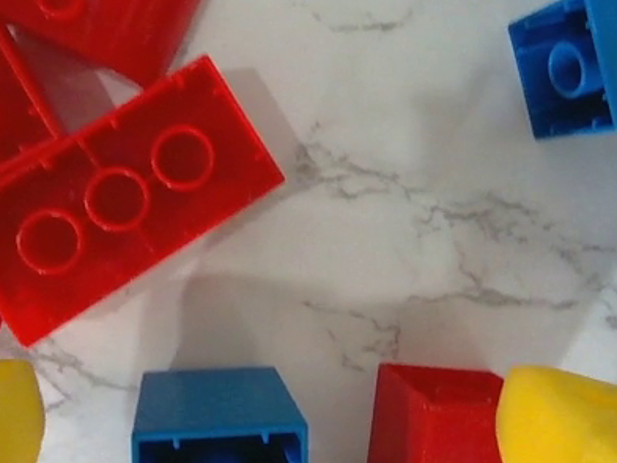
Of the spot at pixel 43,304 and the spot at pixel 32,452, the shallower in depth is the spot at pixel 32,452.
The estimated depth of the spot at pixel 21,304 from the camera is 120 mm.
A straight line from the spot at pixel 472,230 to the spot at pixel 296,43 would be 66 mm long.
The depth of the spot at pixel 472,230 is 164 mm.
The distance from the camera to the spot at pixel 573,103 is 159 mm.
